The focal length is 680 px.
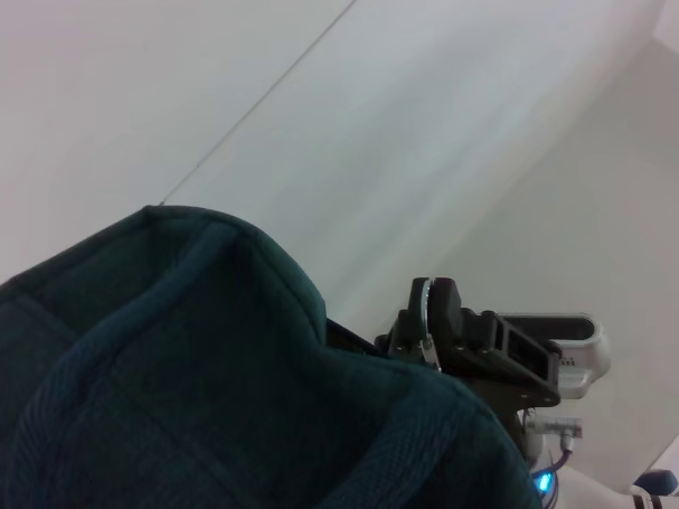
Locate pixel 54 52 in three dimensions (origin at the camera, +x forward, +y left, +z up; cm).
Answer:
(46.1, 19.1, 13.6)

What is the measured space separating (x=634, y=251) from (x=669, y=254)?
0.260 ft

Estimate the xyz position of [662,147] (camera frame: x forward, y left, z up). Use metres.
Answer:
(1.724, -0.806, 0.268)

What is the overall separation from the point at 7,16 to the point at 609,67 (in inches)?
57.84

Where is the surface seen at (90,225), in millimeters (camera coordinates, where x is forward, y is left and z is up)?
(607, 221, 26)

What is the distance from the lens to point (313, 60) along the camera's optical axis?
692 millimetres

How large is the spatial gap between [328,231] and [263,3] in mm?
470

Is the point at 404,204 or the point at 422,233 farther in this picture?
the point at 422,233

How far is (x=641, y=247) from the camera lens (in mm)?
1681

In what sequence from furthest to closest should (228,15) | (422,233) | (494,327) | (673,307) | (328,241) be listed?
(673,307), (422,233), (328,241), (228,15), (494,327)

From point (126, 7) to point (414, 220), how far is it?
0.87m

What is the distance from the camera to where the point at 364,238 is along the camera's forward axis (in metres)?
1.15

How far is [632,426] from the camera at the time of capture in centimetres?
161.2

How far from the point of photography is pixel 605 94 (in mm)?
1753

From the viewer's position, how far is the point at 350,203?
39.58 inches

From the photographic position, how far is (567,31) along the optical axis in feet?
3.95

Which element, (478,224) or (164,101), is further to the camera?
(478,224)

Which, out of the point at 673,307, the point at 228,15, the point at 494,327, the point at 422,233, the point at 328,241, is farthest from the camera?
the point at 673,307

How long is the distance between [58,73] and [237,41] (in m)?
0.17

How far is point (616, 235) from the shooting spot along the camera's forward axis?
1.69 metres

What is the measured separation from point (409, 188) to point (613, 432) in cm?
87.4

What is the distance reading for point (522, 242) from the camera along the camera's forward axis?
1.71m

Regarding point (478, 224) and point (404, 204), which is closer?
point (404, 204)
